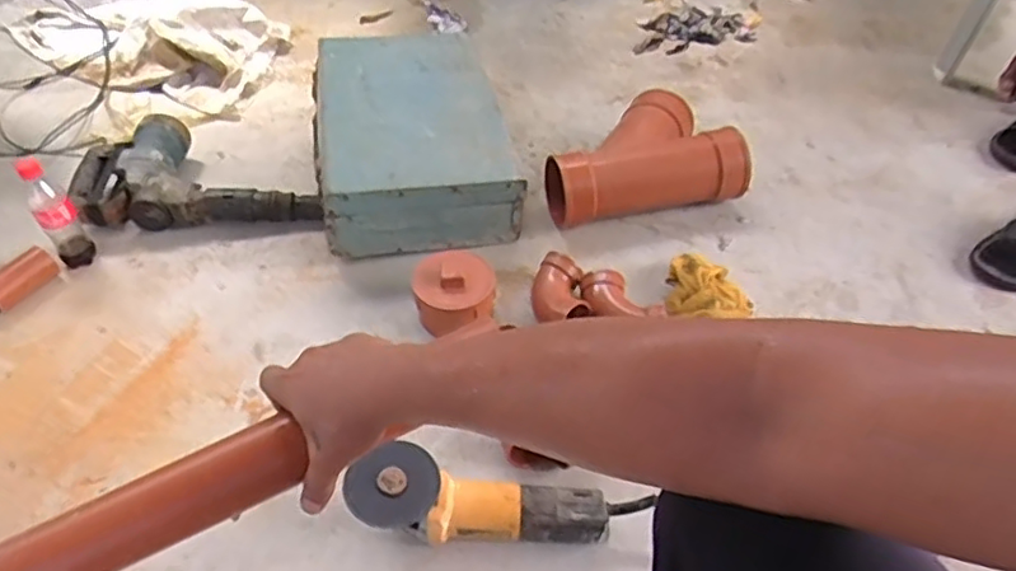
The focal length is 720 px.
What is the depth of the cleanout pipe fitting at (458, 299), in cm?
100.4
